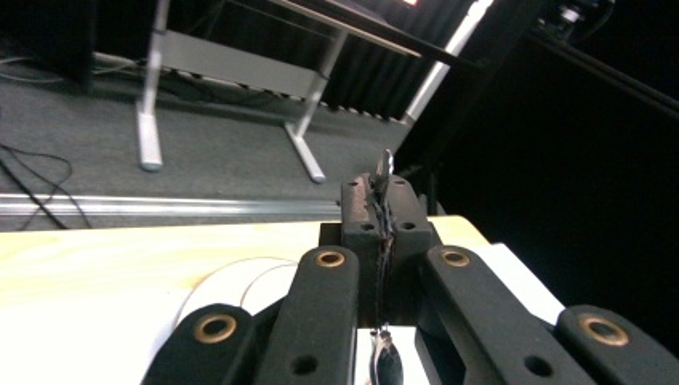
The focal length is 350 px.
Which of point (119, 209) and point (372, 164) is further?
point (372, 164)

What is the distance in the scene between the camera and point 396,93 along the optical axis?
266.6cm

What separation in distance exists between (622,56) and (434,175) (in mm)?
799

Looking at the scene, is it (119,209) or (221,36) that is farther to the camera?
(221,36)

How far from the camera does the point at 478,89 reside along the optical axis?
1414 mm

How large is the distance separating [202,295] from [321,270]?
262 mm

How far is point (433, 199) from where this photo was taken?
1658mm

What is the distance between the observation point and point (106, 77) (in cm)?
161.6

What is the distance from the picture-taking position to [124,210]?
3.665 ft

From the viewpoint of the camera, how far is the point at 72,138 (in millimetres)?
1250

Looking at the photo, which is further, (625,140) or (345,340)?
(625,140)

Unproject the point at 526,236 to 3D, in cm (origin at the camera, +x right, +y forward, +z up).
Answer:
(70.2, 130.4, -16.4)

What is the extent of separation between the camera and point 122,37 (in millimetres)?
1618

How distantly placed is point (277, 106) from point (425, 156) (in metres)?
1.008

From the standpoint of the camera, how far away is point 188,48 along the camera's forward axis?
4.590 ft

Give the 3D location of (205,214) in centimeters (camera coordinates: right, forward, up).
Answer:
(-48.1, 124.9, -7.6)

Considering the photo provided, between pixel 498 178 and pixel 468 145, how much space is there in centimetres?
22.4
